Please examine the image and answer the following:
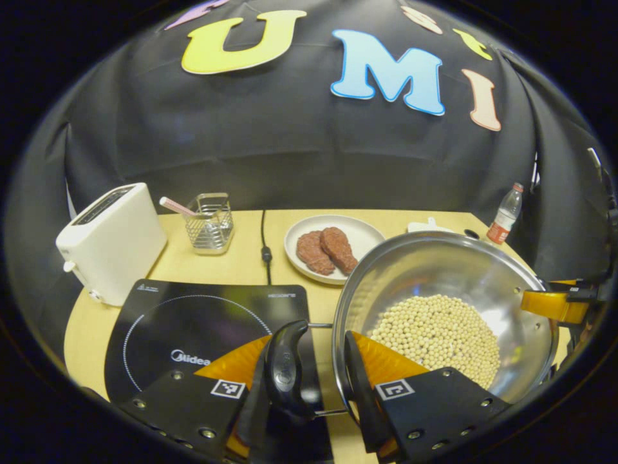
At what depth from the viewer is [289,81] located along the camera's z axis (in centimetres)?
38.3

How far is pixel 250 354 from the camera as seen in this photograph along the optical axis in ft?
0.333

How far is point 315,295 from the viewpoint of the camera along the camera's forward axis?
1.089ft

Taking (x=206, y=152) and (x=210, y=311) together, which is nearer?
(x=210, y=311)

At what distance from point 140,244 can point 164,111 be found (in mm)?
403

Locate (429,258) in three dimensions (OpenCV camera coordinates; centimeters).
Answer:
(15.0, 3.6, 22.4)

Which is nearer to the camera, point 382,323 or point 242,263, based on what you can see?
point 382,323

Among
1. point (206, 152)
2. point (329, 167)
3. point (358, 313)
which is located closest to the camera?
point (358, 313)

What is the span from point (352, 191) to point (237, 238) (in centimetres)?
37.1

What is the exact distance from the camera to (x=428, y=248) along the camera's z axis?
0.221m

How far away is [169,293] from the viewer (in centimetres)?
23.5

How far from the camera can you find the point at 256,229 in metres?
0.503

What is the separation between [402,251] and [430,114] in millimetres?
582

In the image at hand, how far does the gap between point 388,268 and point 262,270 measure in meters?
0.247

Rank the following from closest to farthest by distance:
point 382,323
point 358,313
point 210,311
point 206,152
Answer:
point 358,313 → point 382,323 → point 210,311 → point 206,152

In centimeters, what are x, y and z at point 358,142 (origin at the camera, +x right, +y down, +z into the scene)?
(13.6, -28.6, 51.5)

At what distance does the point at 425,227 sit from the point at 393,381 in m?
0.540

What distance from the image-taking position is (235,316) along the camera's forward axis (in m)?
0.220

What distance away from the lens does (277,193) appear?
1.919ft

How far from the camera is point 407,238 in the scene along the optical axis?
0.708 ft

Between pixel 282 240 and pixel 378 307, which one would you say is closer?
pixel 378 307

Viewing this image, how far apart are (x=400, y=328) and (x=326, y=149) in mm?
504

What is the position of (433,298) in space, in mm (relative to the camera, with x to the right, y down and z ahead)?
(163, 98, 221)
